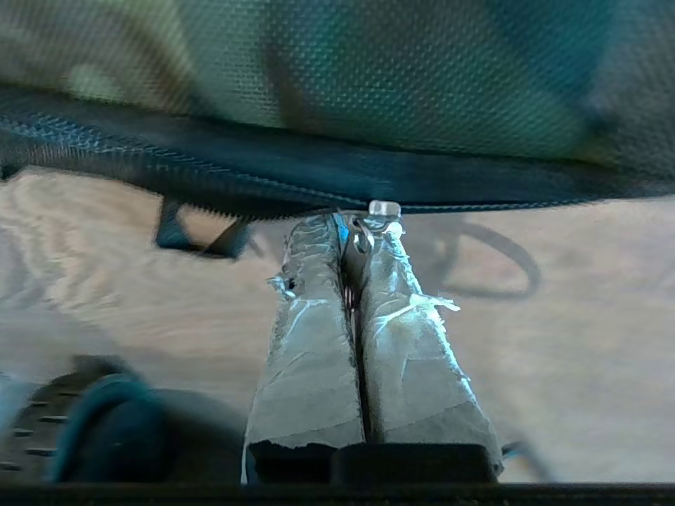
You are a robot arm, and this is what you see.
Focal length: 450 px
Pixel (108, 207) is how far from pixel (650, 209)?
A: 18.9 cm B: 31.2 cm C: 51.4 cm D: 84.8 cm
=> B
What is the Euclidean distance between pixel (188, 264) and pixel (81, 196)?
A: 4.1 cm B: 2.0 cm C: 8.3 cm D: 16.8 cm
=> C
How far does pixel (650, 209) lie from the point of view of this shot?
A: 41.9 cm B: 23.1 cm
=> B
